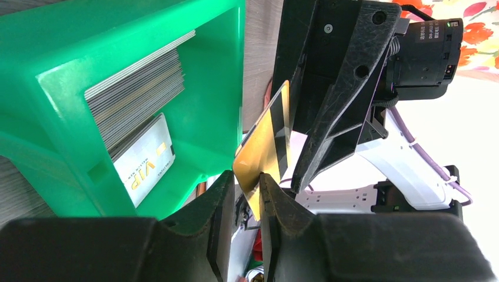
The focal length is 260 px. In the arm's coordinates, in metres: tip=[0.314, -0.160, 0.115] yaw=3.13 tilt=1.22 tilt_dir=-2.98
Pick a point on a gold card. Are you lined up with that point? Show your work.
Gold card: at (264, 152)
Going straight down, the gripper lands at: (125, 139)
Offset right in the picture ≈ 0.000 m
Offset up in the picture ≈ 0.020 m (as if seen from straight overhead; perspective puts the point's pixel below the landing spot)
Picture right, in the arm's axes = (cos(yaw), sin(yaw)) = (cos(3.13), sin(3.13)) = (-1.000, 0.012)
Picture up, in the arm's axes = (-sin(yaw), cos(yaw)) = (-0.012, -1.000)
Move = offset right × picture right + offset up × picture up = 0.000 × (-1.000, 0.012) + 0.020 × (-0.012, -1.000) = (0.000, -0.020) m
Target = tip + move = (0.314, -0.160) + (0.000, -0.020) = (0.314, -0.180) m
Distance to move = √(0.000² + (-0.020)²) = 0.02000 m
Lined up (within 0.02 m)? 0.02000 ≥ 0.02, so no
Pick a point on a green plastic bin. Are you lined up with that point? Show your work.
Green plastic bin: at (72, 40)
Going straight down, the gripper lands at: (125, 139)
Offset right in the picture ≈ -0.048 m
Offset up in the picture ≈ 0.088 m
Picture right, in the arm's axes = (cos(yaw), sin(yaw)) = (cos(3.13), sin(3.13)) = (-1.000, 0.012)
Picture up, in the arm's axes = (-sin(yaw), cos(yaw)) = (-0.012, -1.000)
Move = offset right × picture right + offset up × picture up = -0.048 × (-1.000, 0.012) + 0.088 × (-0.012, -1.000) = (0.047, -0.089) m
Target = tip + move = (0.314, -0.160) + (0.047, -0.089) = (0.361, -0.249) m
Distance to move = √(0.047² + (-0.089)²) = 0.101 m
Lined up (within 0.02 m)? 0.101 ≥ 0.02, so no
